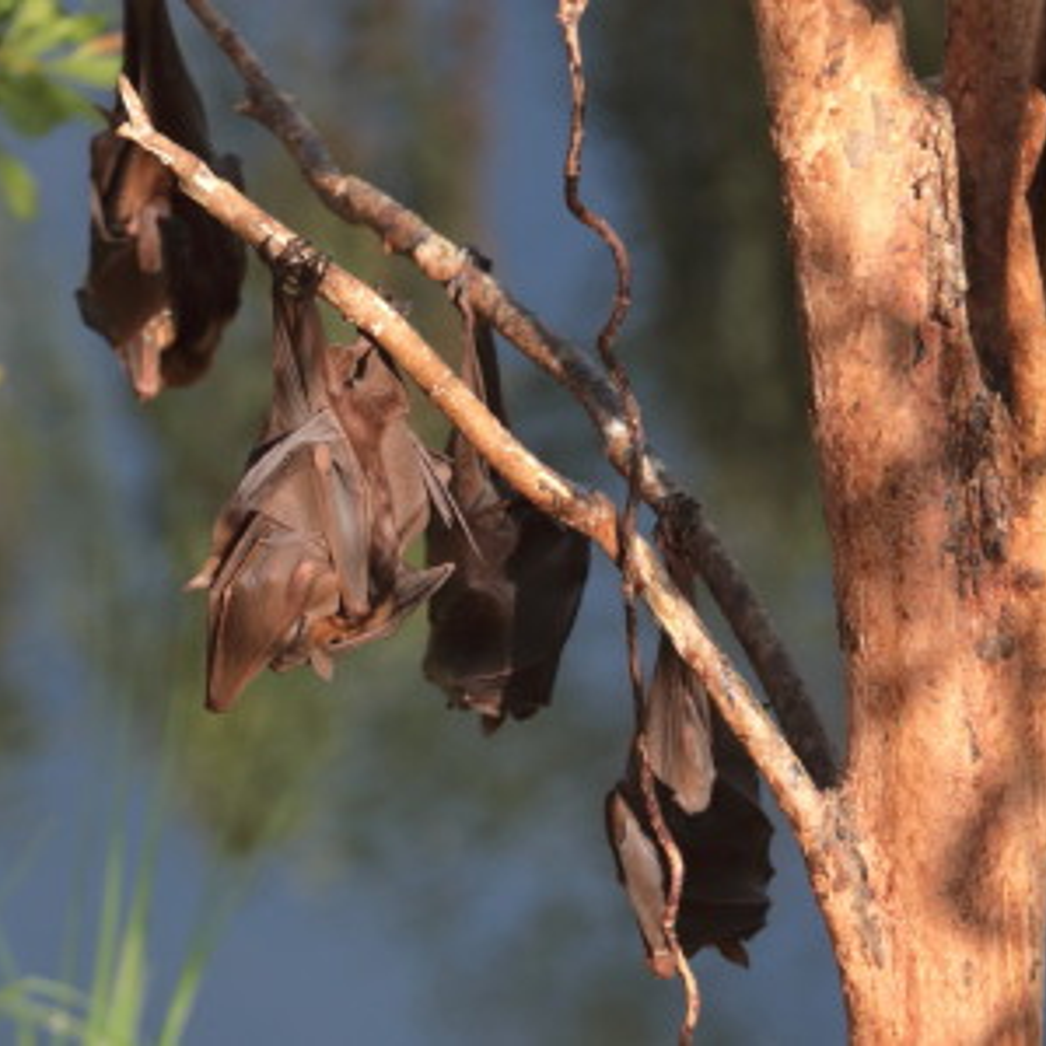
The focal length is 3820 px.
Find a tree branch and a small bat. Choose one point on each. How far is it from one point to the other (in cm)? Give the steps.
Tree branch: at (523, 481), depth ≈ 197.1 cm
Small bat: at (498, 575), depth ≈ 211.6 cm
Offset across the image ≈ 5.4 cm
Depth offset = 211.6 - 197.1 = 14.5 cm
Straight-line distance = √(offset across the image² + depth offset²) = √(5.4² + 14.5²) = 15.5 cm
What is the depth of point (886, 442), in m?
1.902
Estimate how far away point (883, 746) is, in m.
1.932
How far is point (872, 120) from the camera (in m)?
1.906
